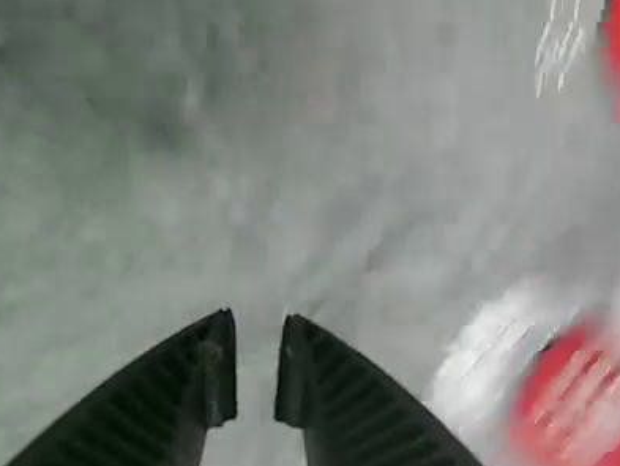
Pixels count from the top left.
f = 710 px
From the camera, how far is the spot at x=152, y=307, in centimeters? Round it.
19 cm
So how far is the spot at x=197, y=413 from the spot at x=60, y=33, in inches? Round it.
4 in
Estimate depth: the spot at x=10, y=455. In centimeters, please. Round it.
18 cm
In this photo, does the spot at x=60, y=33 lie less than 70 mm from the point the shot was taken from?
no
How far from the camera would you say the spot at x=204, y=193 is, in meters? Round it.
0.19 m
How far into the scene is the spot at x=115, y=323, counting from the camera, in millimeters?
186 mm
